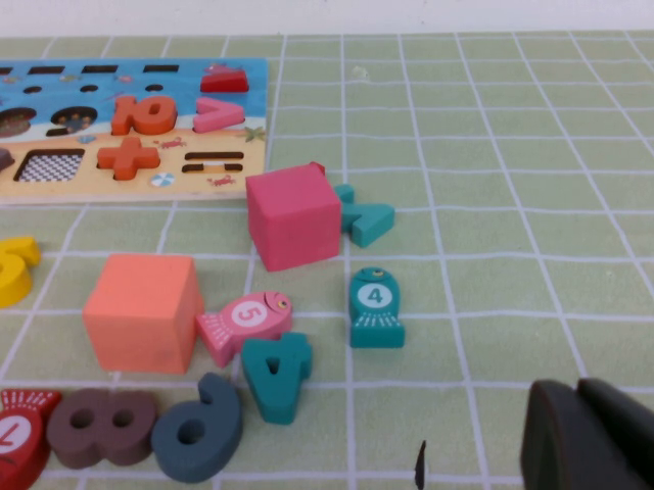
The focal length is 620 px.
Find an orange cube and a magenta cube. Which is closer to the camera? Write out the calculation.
Orange cube: pixel (144, 303), depth ≈ 24.0 cm
Magenta cube: pixel (293, 204), depth ≈ 28.8 cm
Compare the depths: 24.0 < 28.8
Closer to the camera: orange cube
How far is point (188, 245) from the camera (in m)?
0.322
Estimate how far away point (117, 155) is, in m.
0.363
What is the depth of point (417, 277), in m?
0.305
